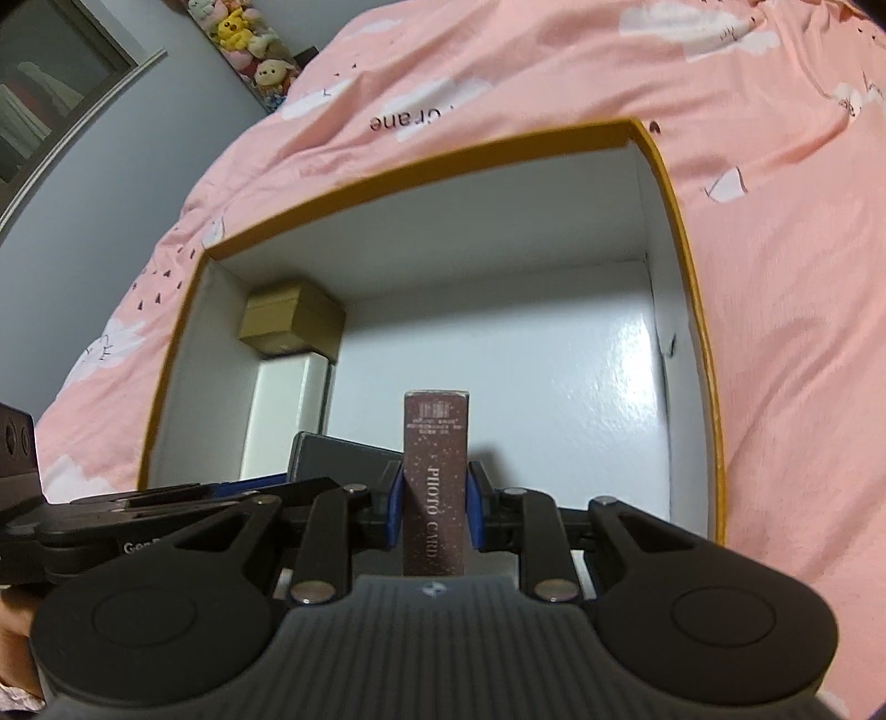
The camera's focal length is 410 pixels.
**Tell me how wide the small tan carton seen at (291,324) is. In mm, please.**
Roughly 58mm.

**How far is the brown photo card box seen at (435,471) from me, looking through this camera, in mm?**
Roughly 132mm.

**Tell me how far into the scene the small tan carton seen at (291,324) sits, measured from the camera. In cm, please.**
Roughly 27.7cm.

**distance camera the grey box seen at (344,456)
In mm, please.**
Roughly 212mm.

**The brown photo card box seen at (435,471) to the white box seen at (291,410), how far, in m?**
Roughly 0.189m.

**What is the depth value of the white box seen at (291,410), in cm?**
Roughly 28.8cm.

